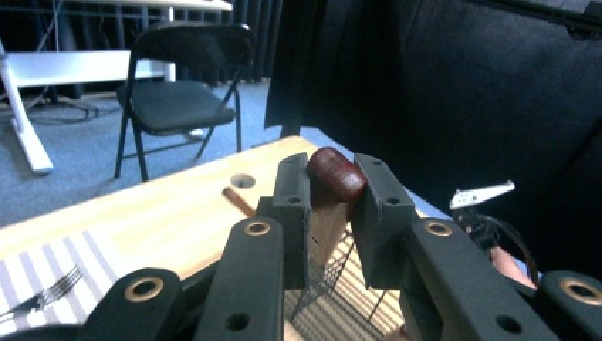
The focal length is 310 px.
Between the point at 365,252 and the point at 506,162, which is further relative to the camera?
the point at 506,162

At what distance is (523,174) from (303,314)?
1108 millimetres

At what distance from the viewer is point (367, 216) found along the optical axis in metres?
0.09

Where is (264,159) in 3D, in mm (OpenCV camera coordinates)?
(-78, -23, 689)

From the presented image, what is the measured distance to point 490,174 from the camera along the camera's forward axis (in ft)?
3.94

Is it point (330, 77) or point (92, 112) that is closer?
point (330, 77)

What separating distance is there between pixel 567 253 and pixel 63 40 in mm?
2542

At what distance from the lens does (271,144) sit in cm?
75.2

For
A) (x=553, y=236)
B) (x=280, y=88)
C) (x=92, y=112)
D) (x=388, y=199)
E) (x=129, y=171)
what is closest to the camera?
(x=388, y=199)

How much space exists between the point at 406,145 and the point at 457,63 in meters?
0.40

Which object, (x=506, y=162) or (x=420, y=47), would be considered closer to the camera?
(x=506, y=162)

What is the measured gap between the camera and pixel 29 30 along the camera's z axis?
5.169ft

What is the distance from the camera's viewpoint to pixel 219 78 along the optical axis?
8.307 feet

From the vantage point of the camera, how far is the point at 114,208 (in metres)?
0.48

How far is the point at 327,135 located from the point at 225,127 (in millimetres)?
641

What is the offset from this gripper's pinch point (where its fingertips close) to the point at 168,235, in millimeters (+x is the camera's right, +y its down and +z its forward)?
(-209, 92, 350)

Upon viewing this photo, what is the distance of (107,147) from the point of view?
62.61 inches

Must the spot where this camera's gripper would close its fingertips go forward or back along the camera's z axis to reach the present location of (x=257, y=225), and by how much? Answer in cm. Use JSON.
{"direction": "back", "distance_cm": 4.1}

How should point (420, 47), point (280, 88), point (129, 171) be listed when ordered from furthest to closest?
1. point (280, 88)
2. point (129, 171)
3. point (420, 47)

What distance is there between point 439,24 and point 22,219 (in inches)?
69.79

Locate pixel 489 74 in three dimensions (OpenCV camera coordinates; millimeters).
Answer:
(712, -358, 1145)

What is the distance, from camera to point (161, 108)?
3.686 feet

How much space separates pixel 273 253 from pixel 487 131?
1.35 meters

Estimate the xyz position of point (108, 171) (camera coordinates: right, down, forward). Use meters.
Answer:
(-0.897, 0.006, 1.435)

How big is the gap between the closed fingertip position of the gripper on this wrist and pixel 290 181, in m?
0.03

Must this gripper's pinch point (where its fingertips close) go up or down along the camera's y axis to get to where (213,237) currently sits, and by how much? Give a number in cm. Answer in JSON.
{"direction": "down", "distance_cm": 9.9}

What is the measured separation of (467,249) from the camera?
6.4 centimetres
